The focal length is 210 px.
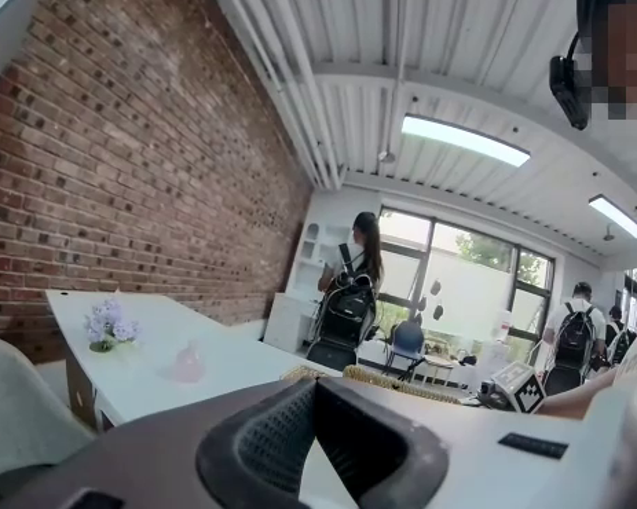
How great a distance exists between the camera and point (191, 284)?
54.23 inches

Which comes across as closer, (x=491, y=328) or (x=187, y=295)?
(x=187, y=295)

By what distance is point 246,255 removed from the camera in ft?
6.66

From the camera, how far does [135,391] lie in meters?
0.28

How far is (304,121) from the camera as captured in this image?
1906 mm

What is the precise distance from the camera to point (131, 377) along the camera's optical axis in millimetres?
307

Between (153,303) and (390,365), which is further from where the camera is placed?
(390,365)

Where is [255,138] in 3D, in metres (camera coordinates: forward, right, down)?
(1.692, -0.550, -1.038)

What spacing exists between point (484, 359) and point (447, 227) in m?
2.19

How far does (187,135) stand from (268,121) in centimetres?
96.9

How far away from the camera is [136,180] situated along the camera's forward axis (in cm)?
83.7

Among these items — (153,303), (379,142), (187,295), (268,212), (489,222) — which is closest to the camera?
(153,303)

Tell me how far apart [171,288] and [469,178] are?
11.727ft

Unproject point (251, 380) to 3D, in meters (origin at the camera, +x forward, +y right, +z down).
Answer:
(0.498, -0.187, 0.347)

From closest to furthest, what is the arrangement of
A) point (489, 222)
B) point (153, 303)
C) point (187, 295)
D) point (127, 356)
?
point (127, 356) → point (153, 303) → point (187, 295) → point (489, 222)

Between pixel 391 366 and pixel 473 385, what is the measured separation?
1.31m

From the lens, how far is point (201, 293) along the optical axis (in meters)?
1.50

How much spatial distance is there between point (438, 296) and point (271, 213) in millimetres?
2861

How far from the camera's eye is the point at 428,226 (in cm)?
335.3

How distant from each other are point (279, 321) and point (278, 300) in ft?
0.88

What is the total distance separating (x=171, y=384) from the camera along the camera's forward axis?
0.35 m

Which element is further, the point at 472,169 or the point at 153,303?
the point at 472,169

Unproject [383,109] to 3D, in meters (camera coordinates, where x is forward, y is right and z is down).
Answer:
(1.971, 0.690, -1.567)
